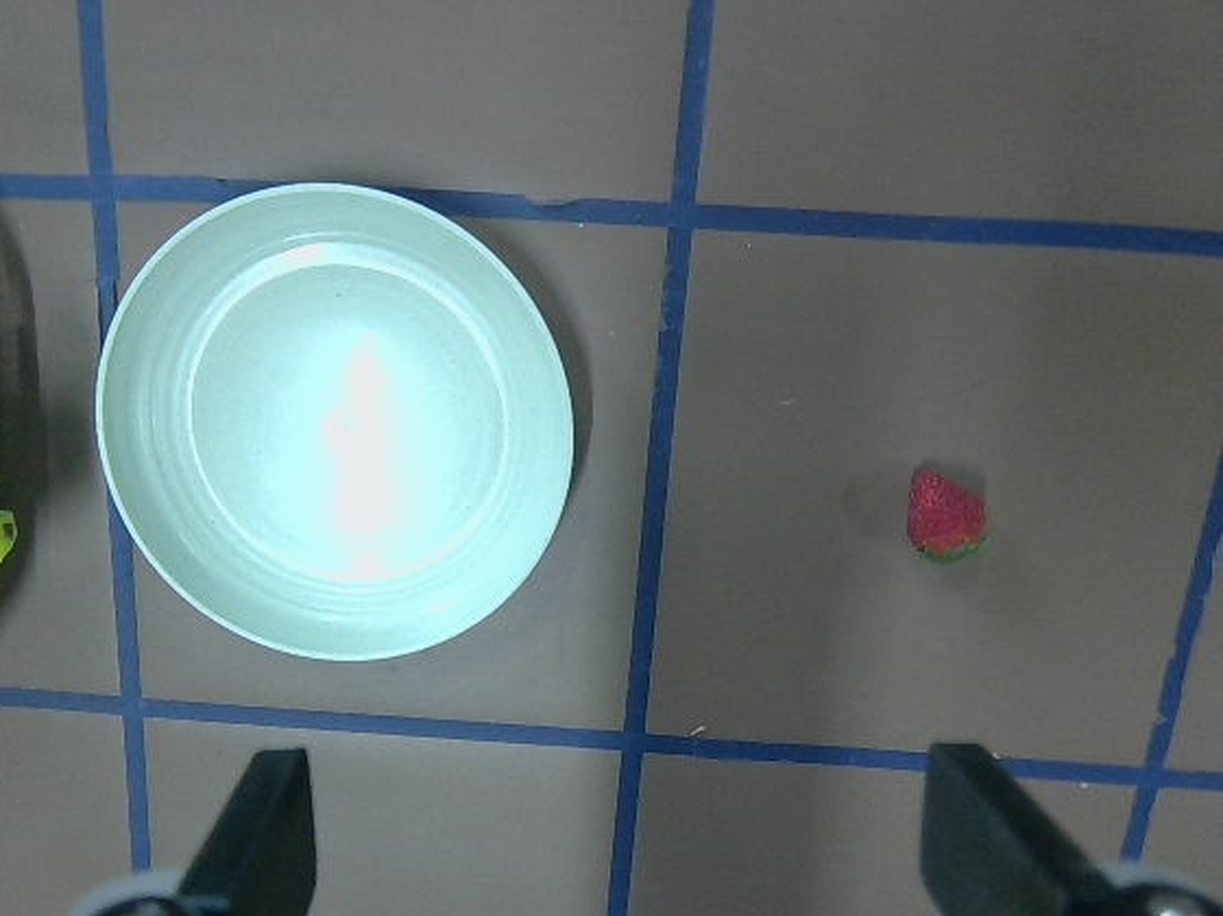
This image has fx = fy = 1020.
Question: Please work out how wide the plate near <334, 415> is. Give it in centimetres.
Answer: Around 19 cm across.

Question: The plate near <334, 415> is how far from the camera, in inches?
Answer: Looks like 17 in.

